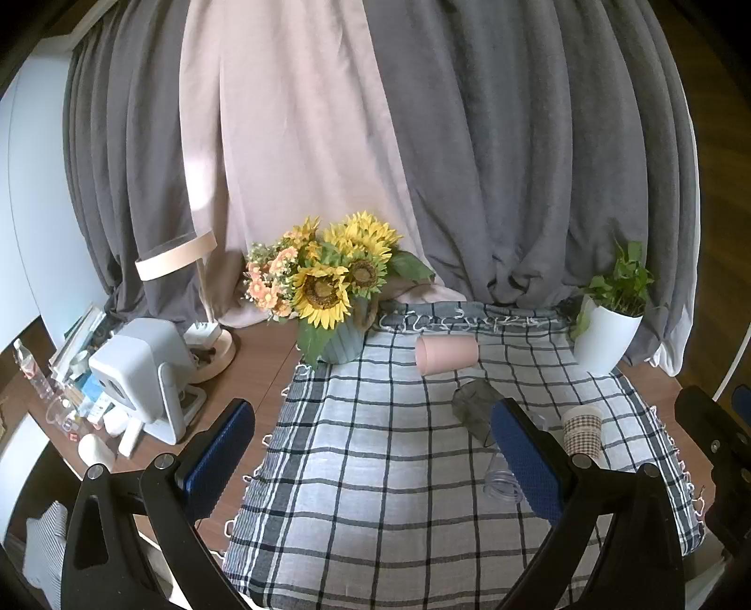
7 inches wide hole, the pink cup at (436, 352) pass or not yes
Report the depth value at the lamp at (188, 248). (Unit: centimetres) The lamp at (188, 248) sits about 41.3 centimetres away.
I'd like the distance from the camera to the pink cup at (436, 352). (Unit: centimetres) Somewhere near 49.8 centimetres.
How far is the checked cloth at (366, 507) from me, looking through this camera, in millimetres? Somewhere near 316 millimetres.
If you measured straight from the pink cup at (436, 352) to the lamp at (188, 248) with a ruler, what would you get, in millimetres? Roughly 472 millimetres in a straight line.
